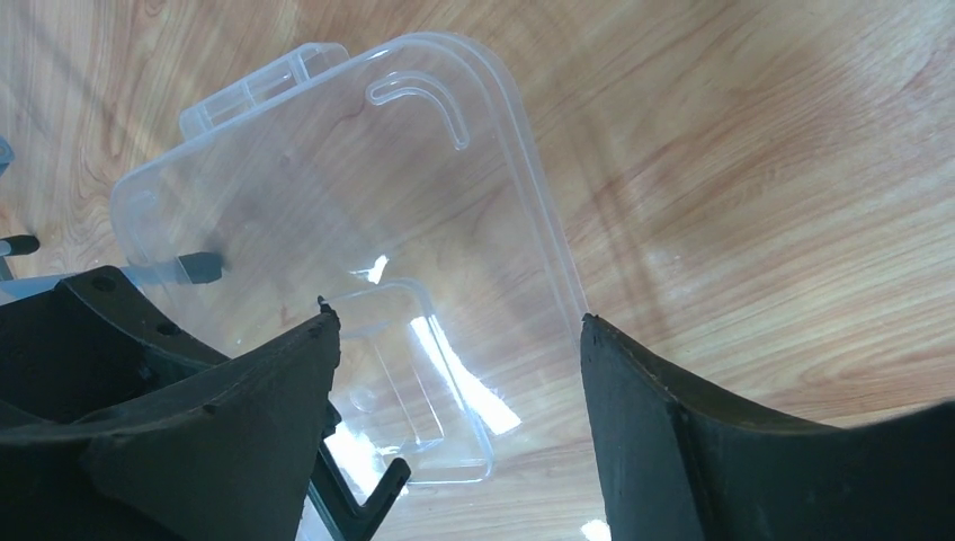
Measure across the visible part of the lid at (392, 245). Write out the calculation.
Actual size ≈ 18.8 cm
Opposite edges: (227, 87), (511, 359)
Size in pixels = √((511 − 227)² + (359 − 87)²) = 393 px
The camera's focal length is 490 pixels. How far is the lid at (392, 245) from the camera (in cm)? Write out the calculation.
Depth = focal length × actual size ÷ size in pixels = 490 × 18.8 ÷ 393 = 23.4 cm
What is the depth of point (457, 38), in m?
0.165
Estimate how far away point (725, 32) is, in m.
0.128
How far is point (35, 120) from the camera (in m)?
0.346
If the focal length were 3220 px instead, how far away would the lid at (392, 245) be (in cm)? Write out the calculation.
Depth = focal length × actual size ÷ size in pixels = 3220 × 18.8 ÷ 393 = 154.0 cm
